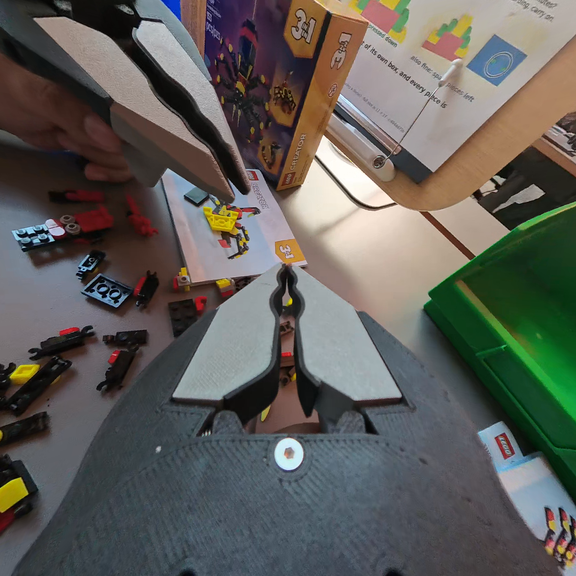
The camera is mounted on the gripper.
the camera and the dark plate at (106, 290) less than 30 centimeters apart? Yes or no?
yes

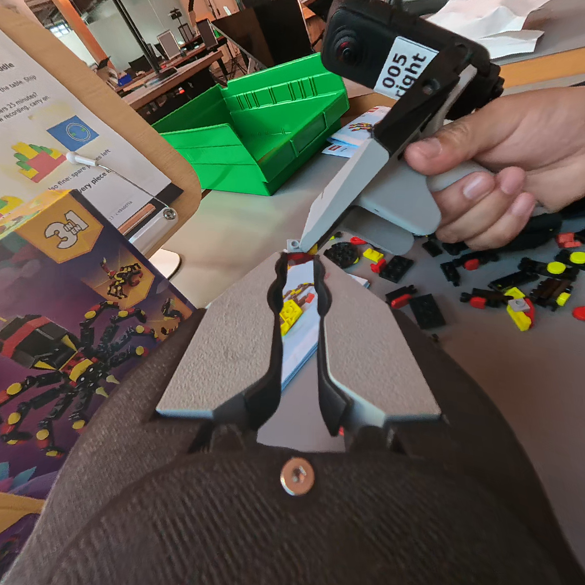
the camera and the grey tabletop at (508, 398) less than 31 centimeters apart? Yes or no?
yes

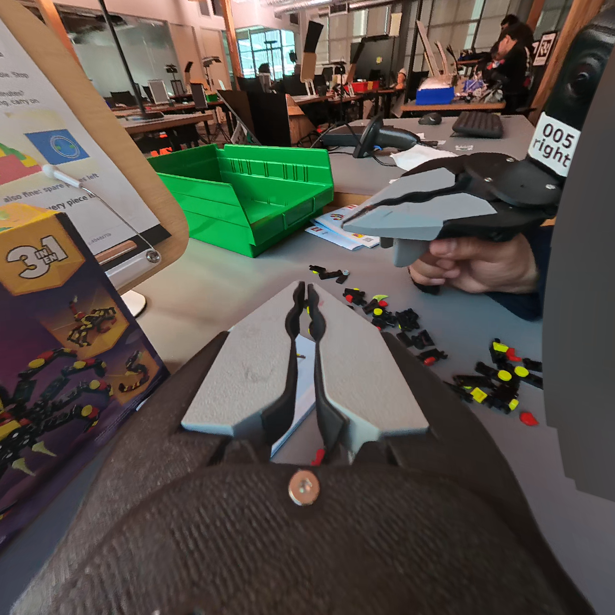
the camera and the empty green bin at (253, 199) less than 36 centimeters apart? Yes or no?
no

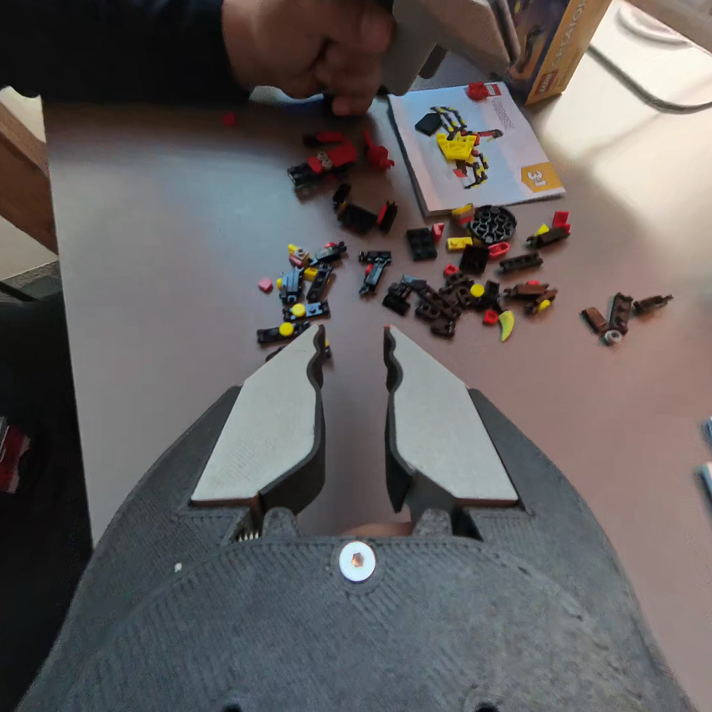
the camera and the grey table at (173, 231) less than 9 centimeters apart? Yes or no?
no

